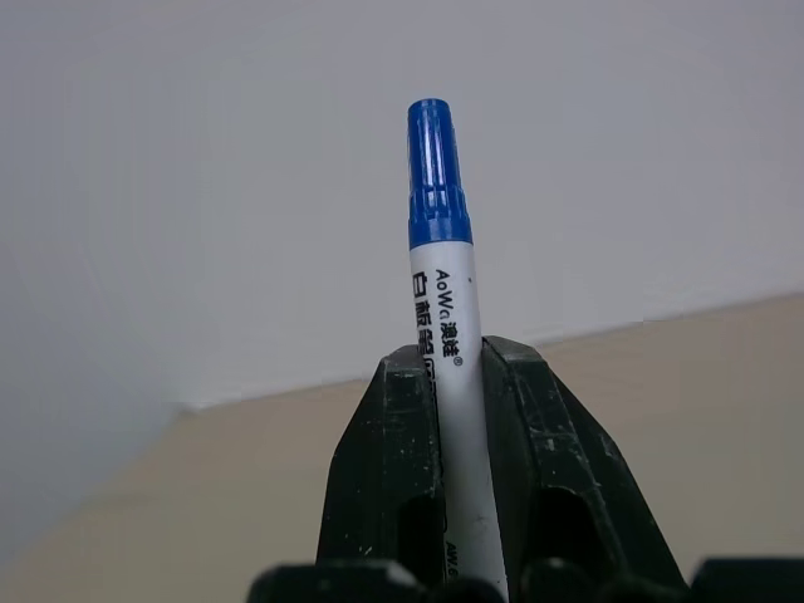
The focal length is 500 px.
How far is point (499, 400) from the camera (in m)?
0.080
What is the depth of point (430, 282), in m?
0.097
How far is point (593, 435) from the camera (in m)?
0.066
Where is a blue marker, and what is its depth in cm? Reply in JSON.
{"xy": [440, 229], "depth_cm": 9.8}
